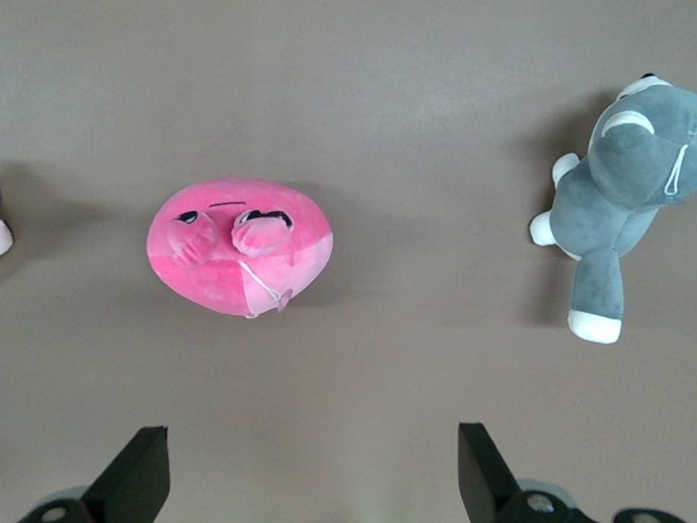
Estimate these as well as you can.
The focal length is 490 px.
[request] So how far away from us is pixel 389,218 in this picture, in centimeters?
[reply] 59.5 cm
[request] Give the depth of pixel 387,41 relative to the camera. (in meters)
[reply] 0.548 m
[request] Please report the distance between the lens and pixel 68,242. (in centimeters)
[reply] 59.8 cm
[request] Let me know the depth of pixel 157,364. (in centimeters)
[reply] 63.6 cm
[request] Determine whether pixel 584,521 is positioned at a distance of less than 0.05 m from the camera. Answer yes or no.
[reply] No
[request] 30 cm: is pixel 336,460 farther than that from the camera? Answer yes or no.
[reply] Yes
